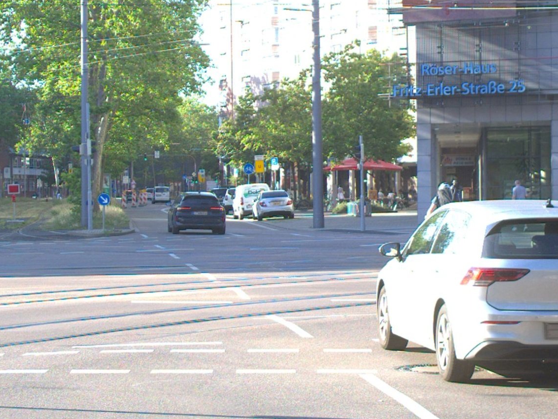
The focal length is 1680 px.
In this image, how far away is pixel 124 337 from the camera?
18033 millimetres

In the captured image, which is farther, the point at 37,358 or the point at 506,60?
the point at 506,60

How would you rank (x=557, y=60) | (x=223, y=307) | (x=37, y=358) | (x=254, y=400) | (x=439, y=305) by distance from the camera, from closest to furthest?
(x=254, y=400), (x=439, y=305), (x=37, y=358), (x=223, y=307), (x=557, y=60)

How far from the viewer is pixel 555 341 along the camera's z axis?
1247 cm

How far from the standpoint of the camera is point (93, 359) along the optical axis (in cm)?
1548

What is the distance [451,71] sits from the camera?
63.2 metres

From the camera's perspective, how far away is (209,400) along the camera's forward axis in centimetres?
1237

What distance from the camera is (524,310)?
12576mm

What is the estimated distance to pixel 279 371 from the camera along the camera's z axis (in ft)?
47.4

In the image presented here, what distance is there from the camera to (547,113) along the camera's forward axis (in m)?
63.2

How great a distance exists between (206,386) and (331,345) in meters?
3.70

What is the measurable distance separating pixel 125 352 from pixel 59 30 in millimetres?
51650

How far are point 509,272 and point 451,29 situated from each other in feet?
173

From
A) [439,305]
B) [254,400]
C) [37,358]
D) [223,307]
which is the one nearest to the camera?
[254,400]

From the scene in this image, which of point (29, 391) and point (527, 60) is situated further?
point (527, 60)

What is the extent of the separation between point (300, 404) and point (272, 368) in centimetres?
259

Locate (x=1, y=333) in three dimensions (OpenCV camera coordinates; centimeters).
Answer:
(-310, 137, 1877)

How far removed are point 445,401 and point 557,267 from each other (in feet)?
4.26

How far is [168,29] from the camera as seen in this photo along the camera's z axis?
76652 millimetres

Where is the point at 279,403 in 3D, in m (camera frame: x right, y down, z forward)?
(0.00, 1.40, 12.23)

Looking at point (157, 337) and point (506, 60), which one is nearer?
point (157, 337)

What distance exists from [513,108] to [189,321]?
1773 inches

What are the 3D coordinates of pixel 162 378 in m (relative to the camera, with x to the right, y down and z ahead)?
(-0.96, 1.38, 13.81)
